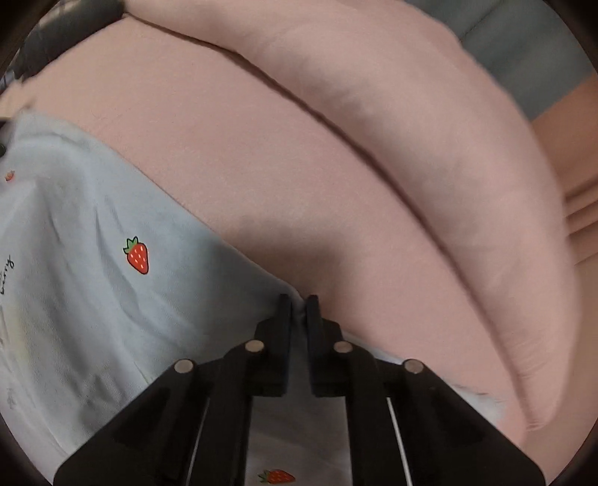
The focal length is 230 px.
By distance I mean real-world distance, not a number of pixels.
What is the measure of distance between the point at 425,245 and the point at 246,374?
5.88 inches

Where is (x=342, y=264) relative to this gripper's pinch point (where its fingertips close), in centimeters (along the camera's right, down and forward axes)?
(2.3, -2.5, 0.5)

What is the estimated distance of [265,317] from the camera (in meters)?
0.120

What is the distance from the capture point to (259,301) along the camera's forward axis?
0.399ft

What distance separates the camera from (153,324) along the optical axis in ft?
0.353

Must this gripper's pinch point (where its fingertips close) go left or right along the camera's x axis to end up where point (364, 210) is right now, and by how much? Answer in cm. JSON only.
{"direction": "right", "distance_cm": 4.2}

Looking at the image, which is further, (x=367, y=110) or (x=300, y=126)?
(x=300, y=126)

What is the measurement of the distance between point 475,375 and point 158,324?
0.255m

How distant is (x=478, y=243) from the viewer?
0.368 ft

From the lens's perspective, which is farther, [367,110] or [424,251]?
[424,251]

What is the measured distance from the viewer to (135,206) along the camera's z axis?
0.378 feet

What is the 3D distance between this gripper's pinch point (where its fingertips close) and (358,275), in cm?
3.9

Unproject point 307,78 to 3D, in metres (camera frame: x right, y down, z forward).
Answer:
(0.004, -0.102, 0.115)

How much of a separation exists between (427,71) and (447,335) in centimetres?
20.2

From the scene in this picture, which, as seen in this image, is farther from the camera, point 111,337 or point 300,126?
point 300,126

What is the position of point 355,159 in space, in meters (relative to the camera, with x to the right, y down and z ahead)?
(0.041, -0.063, 0.162)

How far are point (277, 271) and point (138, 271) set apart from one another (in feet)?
0.274

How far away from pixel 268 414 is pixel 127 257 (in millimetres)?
127

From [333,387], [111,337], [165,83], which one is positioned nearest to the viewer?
[333,387]

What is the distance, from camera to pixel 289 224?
133mm

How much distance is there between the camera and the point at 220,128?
140 mm

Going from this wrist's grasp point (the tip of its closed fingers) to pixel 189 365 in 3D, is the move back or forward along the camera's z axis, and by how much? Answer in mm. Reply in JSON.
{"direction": "back", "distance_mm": 61}

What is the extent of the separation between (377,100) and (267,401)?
0.184 m

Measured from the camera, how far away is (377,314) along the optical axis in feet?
0.431

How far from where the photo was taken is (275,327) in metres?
0.095

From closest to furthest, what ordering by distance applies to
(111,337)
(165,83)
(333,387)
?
(333,387) → (111,337) → (165,83)

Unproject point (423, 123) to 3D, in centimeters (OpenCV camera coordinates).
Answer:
(6.9, -6.8, 10.3)
